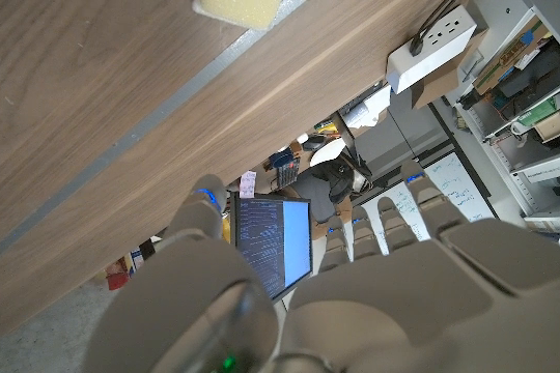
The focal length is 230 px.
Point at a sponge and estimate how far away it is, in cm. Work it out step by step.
Location: (244, 16)
Opposite edges: (204, 15), (275, 15)
Size in the image = 275 − 204 = 71 px
Real size ≈ 6.6 cm
Distance = focal length × real size / size in the image = 230 × 6.6 / 71 = 21.4 cm
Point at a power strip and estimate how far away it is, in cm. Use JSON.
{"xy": [447, 37], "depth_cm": 39.3}
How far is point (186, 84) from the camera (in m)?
0.273
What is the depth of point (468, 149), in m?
1.856
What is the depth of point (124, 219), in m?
0.466
